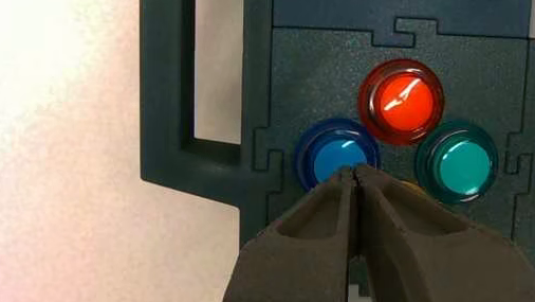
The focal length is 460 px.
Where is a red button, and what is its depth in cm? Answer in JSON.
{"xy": [401, 102], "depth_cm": 16.6}
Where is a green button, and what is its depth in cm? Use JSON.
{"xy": [457, 163], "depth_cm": 17.0}
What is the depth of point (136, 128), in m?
0.249
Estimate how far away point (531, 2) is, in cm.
17.6
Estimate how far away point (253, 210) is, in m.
0.174
